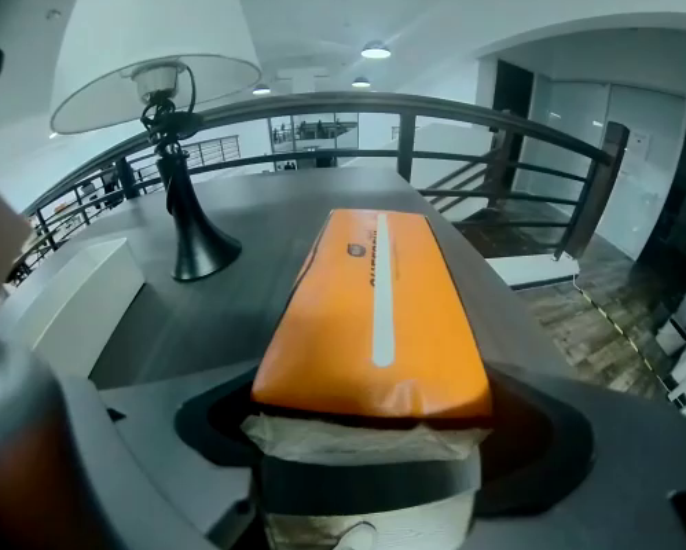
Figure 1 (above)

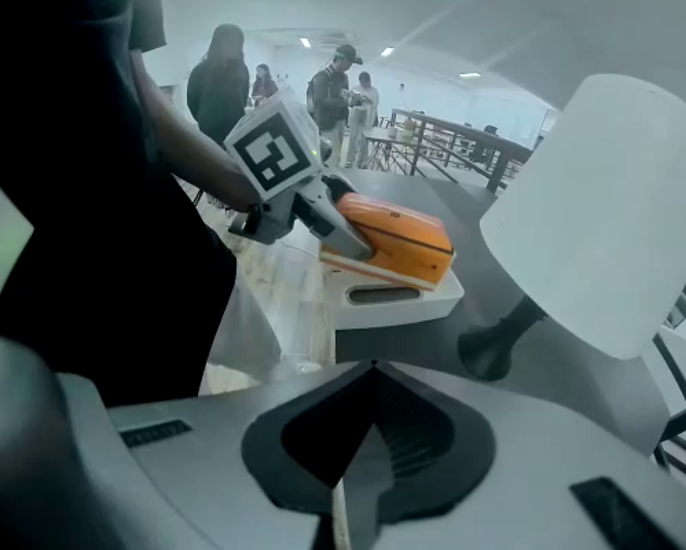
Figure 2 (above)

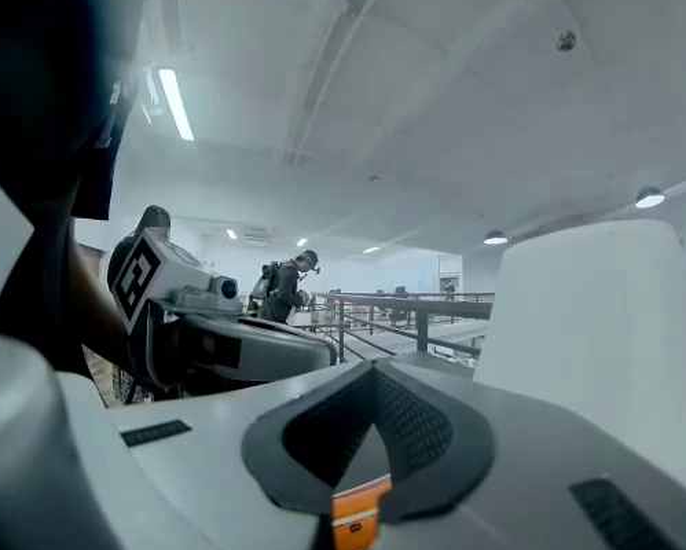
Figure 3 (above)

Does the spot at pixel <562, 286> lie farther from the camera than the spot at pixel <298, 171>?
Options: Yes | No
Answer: No
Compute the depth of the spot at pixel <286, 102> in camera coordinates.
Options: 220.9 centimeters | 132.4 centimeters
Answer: 220.9 centimeters
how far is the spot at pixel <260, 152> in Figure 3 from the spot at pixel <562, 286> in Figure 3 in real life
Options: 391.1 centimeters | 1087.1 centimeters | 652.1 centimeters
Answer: 391.1 centimeters
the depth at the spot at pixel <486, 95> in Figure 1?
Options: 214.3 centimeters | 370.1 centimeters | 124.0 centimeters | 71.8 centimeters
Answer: 214.3 centimeters
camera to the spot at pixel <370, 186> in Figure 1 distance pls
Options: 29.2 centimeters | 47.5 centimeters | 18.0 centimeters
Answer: 47.5 centimeters
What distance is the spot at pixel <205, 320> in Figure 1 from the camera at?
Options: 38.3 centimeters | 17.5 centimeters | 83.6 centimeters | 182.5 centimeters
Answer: 17.5 centimeters
